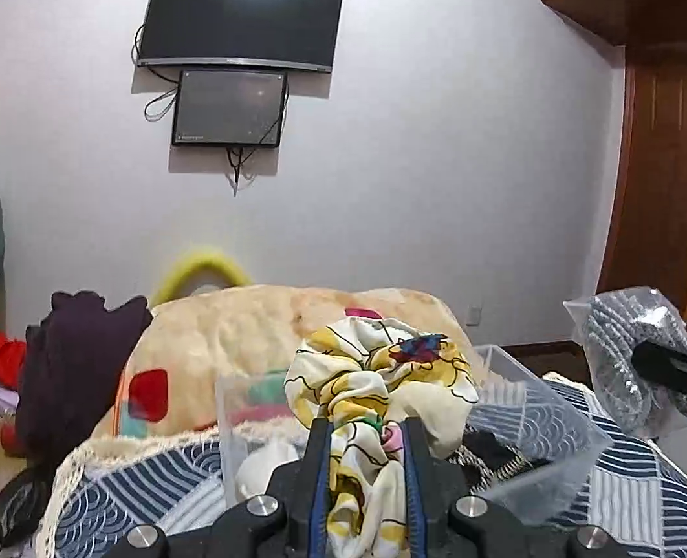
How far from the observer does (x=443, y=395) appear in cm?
11.8

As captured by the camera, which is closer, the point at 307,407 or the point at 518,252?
the point at 307,407

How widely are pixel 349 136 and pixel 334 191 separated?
0.236 m

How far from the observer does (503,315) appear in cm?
203.9

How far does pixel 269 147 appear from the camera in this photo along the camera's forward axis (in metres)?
1.410

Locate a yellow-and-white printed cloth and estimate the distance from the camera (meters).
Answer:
(379, 379), 0.122 meters

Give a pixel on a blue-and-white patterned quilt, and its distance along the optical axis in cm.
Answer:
(660, 495), 22.5 cm

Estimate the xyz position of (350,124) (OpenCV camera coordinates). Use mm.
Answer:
(23, -628, 1529)

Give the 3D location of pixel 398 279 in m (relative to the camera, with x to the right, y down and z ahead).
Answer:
(0.245, 0.001, 1.781)

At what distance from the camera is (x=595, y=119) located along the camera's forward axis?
1879mm

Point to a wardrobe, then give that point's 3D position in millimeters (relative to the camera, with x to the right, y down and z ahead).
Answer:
(667,172), at (1711, -654, 1568)

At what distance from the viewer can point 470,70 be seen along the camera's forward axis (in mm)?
1599

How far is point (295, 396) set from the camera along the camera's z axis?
0.132 m

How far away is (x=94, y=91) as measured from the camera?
118.5 centimetres

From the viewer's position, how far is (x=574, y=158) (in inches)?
74.87

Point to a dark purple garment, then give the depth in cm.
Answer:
(78, 366), 56.6 cm

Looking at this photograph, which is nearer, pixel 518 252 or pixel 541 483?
pixel 541 483

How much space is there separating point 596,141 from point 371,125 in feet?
4.692

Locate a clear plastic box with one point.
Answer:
(537, 424)

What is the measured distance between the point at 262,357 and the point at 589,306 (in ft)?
1.875

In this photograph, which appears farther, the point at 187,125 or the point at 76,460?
the point at 187,125

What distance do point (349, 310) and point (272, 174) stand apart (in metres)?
0.850
